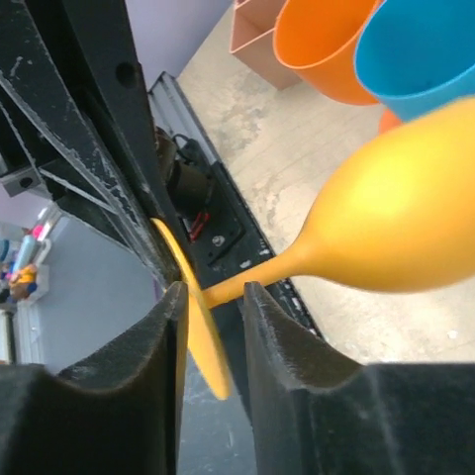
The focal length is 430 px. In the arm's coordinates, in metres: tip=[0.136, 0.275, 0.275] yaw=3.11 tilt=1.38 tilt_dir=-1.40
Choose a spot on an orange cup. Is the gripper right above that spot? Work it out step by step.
Orange cup: pixel (319, 27)
Spot straight below the gripper: (468, 360)
Gap right in the image ≈ -0.014 m
Gap up in the image ≈ 0.240 m
Image right, in the arm's axes = (cos(yaw), sin(yaw)) = (cos(3.11), sin(3.11)) = (-1.000, 0.032)
Image up, in the arm's axes = (-sin(yaw), cos(yaw)) = (-0.032, -1.000)
Move = gap right * image right + gap up * image up = -0.014 * (-1.000, 0.032) + 0.240 * (-0.032, -1.000) = (0.006, -0.240) m
Goal = tip + move = (0.136, 0.275) + (0.006, -0.240) = (0.142, 0.035) m
Length of the move = sqrt(0.006^2 + (-0.240)^2) = 0.240 m
Lined up (within 0.02 m)? 0.240 >= 0.02, so no
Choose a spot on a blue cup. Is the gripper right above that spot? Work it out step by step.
Blue cup: pixel (444, 49)
Spot straight below the gripper: (468, 360)
Gap right in the image ≈ 0.063 m (measured in the arm's xy plane; from this camera angle, the point appears left of the landing spot)
Gap up in the image ≈ 0.165 m
Image right, in the arm's axes = (cos(yaw), sin(yaw)) = (cos(3.11), sin(3.11)) = (-1.000, 0.032)
Image up, in the arm's axes = (-sin(yaw), cos(yaw)) = (-0.032, -1.000)
Move = gap right * image right + gap up * image up = 0.063 * (-1.000, 0.032) + 0.165 * (-0.032, -1.000) = (-0.068, -0.163) m
Goal = tip + move = (0.136, 0.275) + (-0.068, -0.163) = (0.068, 0.112) m
Length of the move = sqrt((-0.068)^2 + (-0.163)^2) = 0.177 m
Lined up (within 0.02 m)? 0.177 >= 0.02, so no
